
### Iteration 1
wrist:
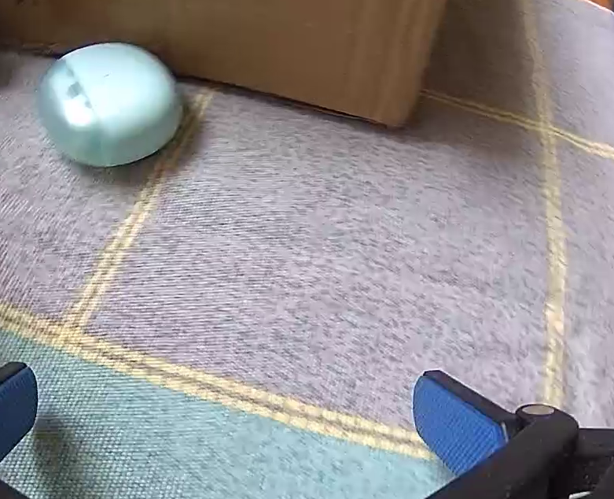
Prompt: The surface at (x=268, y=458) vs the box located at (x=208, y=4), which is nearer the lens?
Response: the surface at (x=268, y=458)

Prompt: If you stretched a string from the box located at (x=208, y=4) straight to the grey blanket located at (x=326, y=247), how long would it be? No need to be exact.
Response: around 0.10 metres

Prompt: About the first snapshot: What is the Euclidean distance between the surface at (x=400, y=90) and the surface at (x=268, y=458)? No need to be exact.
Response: around 0.14 metres


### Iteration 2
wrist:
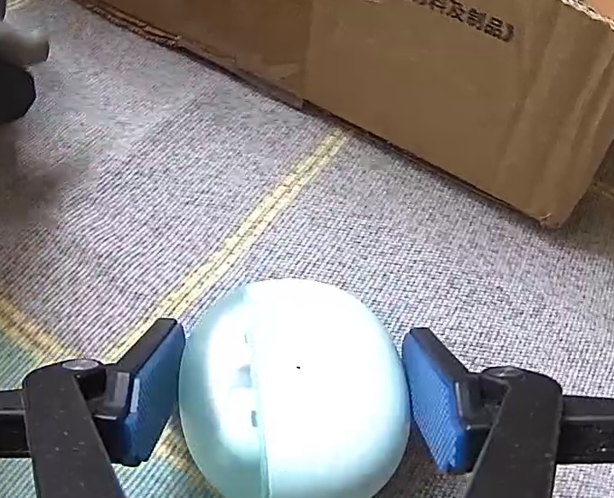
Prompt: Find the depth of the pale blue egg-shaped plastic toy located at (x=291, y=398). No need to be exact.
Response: around 0.12 metres

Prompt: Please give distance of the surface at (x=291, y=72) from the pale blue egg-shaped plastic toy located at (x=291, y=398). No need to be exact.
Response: around 0.13 metres

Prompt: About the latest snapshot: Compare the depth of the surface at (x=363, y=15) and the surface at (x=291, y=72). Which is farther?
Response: the surface at (x=291, y=72)

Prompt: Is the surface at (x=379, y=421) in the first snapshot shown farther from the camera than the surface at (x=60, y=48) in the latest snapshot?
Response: no

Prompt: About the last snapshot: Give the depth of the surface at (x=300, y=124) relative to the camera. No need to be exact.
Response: around 0.23 metres

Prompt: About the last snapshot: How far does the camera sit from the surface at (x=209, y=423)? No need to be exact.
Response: around 0.13 metres

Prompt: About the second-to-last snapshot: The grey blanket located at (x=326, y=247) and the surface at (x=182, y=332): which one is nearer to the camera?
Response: the surface at (x=182, y=332)

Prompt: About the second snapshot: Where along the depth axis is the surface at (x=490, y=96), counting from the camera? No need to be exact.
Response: around 0.18 metres

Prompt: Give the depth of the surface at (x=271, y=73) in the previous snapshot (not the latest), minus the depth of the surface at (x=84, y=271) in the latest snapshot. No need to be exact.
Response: 0.03 metres

